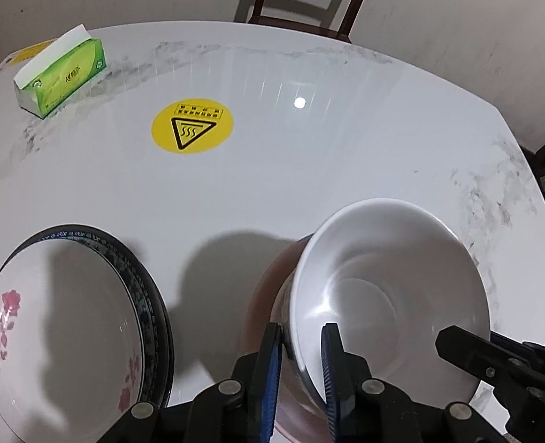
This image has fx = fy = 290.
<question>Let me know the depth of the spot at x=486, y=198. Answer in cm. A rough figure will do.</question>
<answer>Maybe 36 cm.</answer>
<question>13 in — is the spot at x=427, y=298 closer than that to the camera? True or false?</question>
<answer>true</answer>
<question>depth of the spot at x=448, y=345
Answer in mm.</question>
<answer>The camera is 117 mm from the spot at x=448, y=345.</answer>
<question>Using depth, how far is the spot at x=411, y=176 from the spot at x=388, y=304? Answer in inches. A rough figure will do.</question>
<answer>Somewhere around 9 in.</answer>
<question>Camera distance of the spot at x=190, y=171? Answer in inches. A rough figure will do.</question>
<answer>It's 11 in away.</answer>
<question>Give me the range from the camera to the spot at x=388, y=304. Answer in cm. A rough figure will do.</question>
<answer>It's roughly 16 cm from the lens.</answer>
